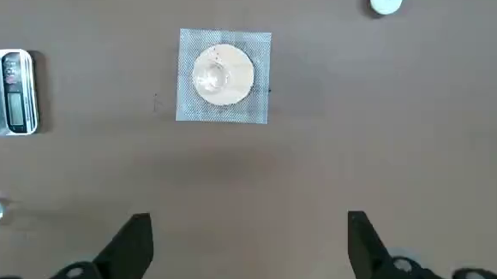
Check the distance from my fingertips to the round beige disc. Report lengths in inches. Round it.
Answer: 12
